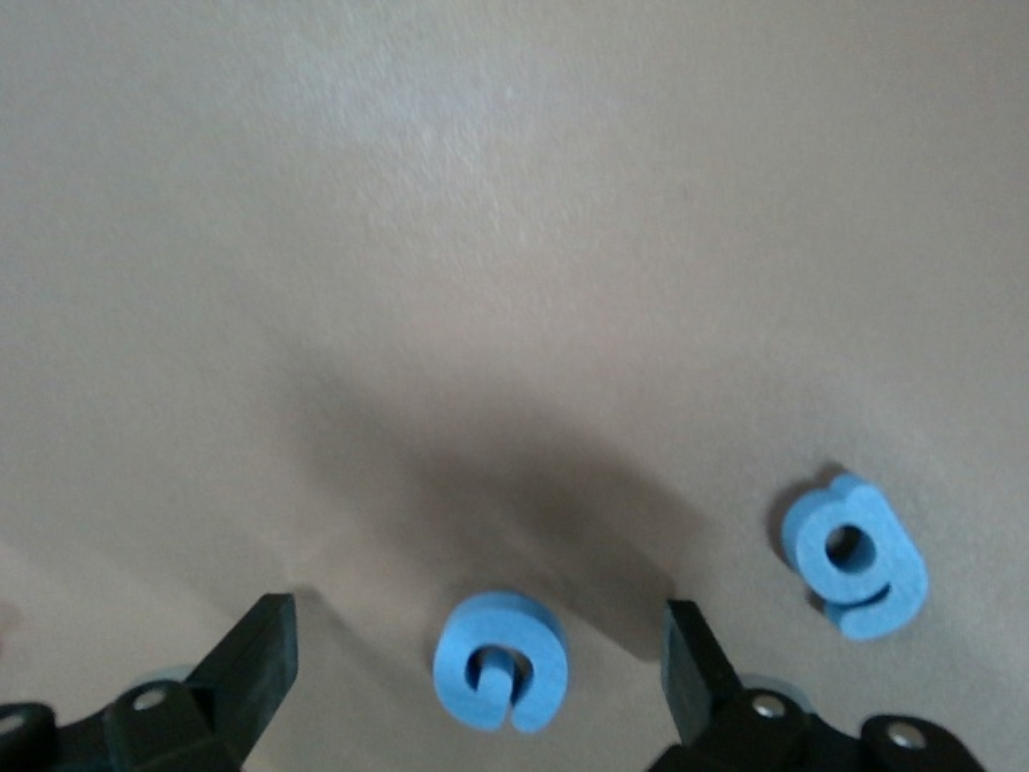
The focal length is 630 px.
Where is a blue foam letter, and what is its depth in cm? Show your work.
Location: (476, 676)
Edge pixels: (434, 661), (566, 661)
Size in the image = 566 - 434 = 132 px
Physical size ~ 3.1 cm
Distance from the camera = focal length * physical size / size in the image = 630 * 3.1 / 132 = 14.8 cm
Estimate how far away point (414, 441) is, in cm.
14.6
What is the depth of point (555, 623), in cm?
14.9
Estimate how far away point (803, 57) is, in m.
0.130
